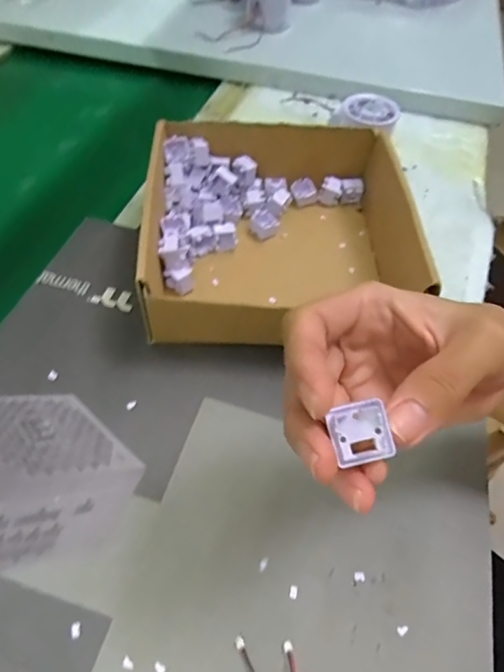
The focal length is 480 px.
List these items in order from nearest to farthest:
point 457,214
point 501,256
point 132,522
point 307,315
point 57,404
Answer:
point 307,315
point 132,522
point 57,404
point 457,214
point 501,256

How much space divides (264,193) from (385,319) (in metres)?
0.277

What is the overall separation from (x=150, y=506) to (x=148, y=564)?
3.3 centimetres

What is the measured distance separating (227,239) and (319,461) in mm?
299

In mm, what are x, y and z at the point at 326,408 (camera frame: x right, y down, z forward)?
(23, 23, 151)

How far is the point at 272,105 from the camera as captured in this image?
609 mm

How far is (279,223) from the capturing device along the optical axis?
0.435 m

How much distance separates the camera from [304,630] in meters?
0.256

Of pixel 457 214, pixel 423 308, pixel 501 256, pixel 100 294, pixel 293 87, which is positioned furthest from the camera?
pixel 501 256

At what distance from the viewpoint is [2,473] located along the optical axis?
11.62 inches

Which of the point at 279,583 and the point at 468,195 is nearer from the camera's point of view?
the point at 279,583

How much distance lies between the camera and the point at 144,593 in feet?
0.864

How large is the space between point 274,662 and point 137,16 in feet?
2.537

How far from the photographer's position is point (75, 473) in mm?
300

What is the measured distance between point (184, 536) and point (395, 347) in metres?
0.167

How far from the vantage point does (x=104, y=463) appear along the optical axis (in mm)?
304

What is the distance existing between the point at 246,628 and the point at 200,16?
0.725m

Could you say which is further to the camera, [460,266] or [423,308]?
[460,266]

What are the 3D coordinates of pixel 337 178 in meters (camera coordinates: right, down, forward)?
(0.083, -0.153, 0.464)

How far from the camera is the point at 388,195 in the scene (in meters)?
0.409

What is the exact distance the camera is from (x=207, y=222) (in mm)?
411

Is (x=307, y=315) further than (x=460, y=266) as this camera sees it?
No

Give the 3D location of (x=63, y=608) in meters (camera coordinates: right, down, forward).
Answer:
(-0.102, 0.147, 0.258)
